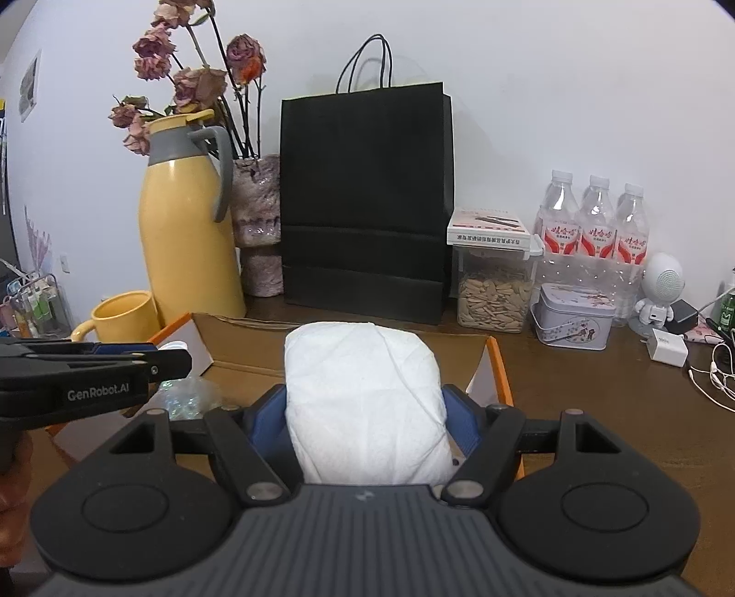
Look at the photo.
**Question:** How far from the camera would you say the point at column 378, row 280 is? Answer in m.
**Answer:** It's roughly 0.484 meters from the lens.

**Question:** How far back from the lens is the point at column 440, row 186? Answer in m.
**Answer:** I'd say 0.397 meters.

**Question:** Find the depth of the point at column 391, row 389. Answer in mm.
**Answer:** Around 132 millimeters.

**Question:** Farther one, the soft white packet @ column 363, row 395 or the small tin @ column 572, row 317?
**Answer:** The small tin is farther.

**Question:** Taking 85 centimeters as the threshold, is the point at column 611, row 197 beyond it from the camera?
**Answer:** No

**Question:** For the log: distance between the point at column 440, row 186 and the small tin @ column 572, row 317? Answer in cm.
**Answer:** Straight line: 23.7 centimeters.

